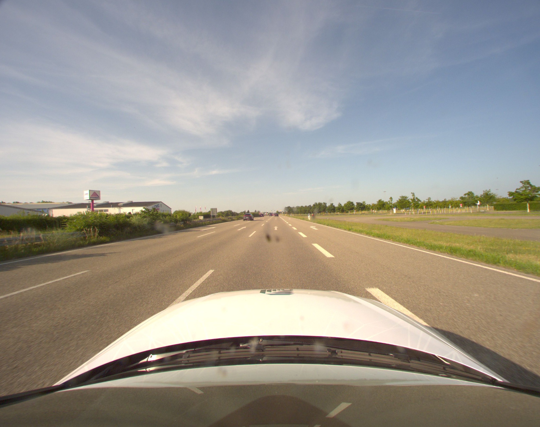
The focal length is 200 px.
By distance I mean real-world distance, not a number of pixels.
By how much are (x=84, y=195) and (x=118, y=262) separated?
53208 millimetres

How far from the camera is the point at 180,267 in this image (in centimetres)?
587

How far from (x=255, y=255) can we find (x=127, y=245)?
7.29m

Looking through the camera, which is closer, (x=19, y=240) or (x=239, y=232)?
(x=19, y=240)

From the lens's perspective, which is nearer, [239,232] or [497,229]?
[239,232]

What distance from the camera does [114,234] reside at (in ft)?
41.8

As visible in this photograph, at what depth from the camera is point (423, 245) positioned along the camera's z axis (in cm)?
847

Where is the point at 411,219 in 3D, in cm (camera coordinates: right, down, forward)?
(2563, 134, 3769)

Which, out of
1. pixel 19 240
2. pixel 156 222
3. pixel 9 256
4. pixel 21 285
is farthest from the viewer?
pixel 156 222

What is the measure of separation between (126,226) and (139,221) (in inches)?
65.2

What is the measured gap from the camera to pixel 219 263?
6.28 metres

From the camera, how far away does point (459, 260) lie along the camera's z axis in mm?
6117

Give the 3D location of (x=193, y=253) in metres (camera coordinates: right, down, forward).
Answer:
(-3.10, 1.58, 7.82)

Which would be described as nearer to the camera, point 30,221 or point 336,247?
point 336,247

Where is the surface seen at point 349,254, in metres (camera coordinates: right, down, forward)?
(2.76, 1.50, 7.32)

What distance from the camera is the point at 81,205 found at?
3006 inches

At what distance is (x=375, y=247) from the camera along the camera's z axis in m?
8.68

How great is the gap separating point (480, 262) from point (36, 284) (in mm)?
11405

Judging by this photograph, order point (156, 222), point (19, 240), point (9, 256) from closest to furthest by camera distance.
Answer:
point (9, 256) < point (19, 240) < point (156, 222)

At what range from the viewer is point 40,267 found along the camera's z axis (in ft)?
19.7

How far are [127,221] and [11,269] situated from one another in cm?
847

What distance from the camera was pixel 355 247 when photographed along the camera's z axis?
341 inches

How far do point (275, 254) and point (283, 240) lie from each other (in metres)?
3.92
